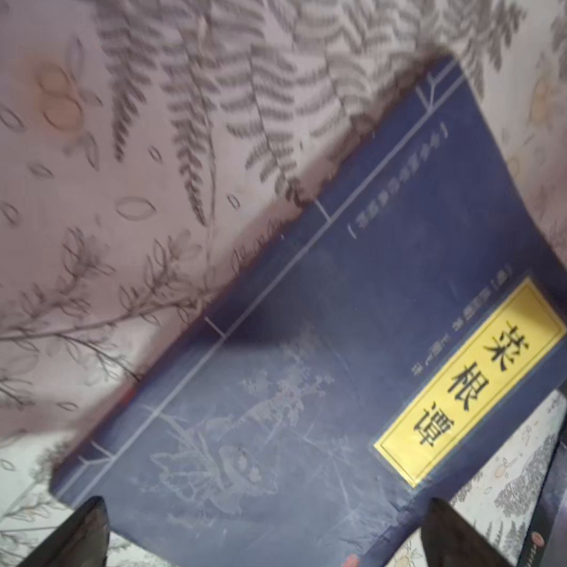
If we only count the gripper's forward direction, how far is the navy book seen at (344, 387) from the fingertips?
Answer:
About 0.054 m
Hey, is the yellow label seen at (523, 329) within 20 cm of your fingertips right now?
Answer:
Yes
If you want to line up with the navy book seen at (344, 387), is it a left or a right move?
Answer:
Right
